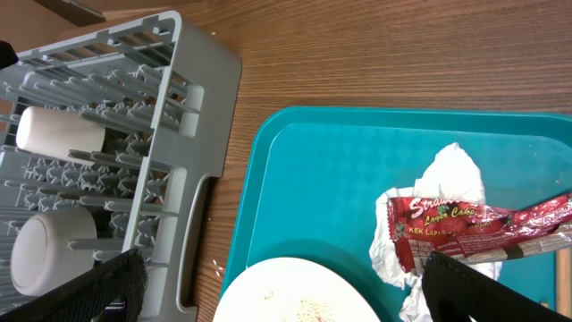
Q: Straight-line distance, gripper fingertips to the white napkin at <450, 182>?
A: 18.6 cm
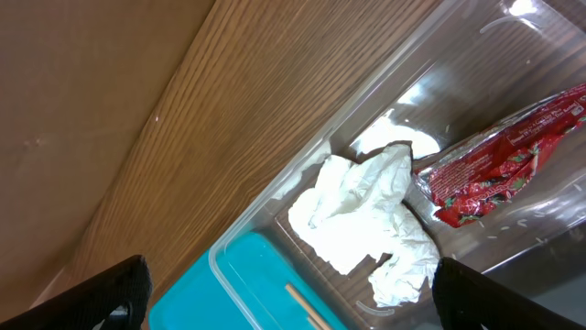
Q: Straight-line distance, gripper fingertips to the white napkin at <351, 219>?
A: 17.4 cm
